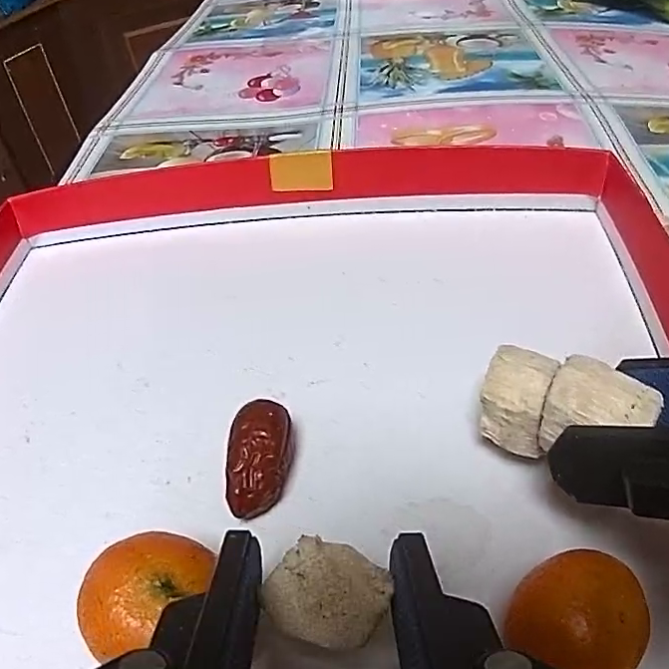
**Question:** Let me know the length of the red date @ 261,429. (Unit: mm) Number only.
**Answer:** 31

**Question:** In the real world, how wide is the red date @ 261,429 in mm? Number only.
**Answer:** 16

**Question:** What distance separates the red-rimmed white tray @ 57,411 from the orange @ 577,613 in mm? Number only.
**Answer:** 165

